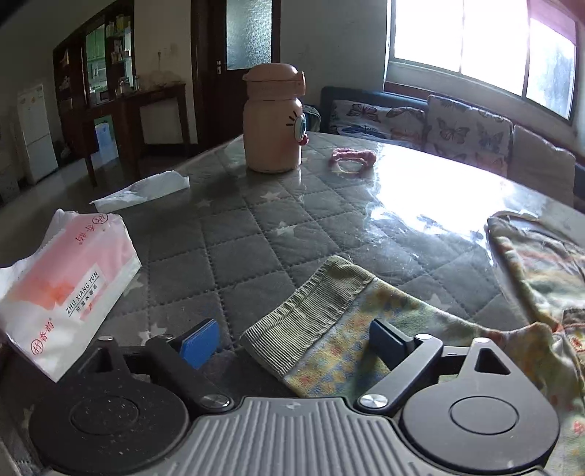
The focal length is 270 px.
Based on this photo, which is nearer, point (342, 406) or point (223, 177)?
point (342, 406)

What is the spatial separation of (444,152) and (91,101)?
4407mm

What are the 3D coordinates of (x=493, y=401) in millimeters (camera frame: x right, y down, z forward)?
(52, 38, 49)

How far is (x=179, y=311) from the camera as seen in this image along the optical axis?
17.5 centimetres

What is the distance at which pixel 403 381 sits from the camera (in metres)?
0.070

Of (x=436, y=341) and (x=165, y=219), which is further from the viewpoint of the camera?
(x=165, y=219)

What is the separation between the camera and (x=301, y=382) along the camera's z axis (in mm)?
135

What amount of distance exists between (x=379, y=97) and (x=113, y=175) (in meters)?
2.541

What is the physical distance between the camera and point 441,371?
81mm

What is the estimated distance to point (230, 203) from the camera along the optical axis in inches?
11.58

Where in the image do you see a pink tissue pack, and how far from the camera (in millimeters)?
(62, 289), 119 millimeters

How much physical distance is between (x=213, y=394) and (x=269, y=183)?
11.93 inches

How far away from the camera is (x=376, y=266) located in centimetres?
21.6

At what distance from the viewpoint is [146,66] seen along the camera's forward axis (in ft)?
6.325

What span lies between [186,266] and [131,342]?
0.266ft

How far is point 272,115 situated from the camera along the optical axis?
0.314 m

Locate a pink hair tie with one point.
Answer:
(353, 157)

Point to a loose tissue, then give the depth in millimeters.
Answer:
(143,190), 317 millimeters

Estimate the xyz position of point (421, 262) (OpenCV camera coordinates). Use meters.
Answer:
(0.111, 0.005, 0.221)

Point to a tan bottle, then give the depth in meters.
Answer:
(274, 121), 0.318 meters
